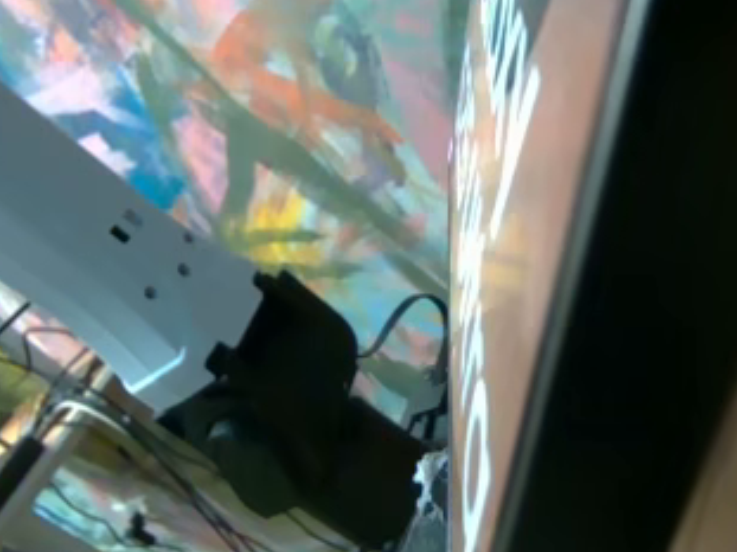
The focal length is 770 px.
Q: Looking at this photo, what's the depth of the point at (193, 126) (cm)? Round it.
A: 122 cm
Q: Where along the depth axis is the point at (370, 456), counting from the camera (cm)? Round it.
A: 40 cm
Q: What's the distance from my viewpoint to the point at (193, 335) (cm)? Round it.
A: 34 cm
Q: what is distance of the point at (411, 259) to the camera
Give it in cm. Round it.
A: 123 cm
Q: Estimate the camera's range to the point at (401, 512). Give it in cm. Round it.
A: 40 cm
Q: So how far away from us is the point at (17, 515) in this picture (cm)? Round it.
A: 148 cm
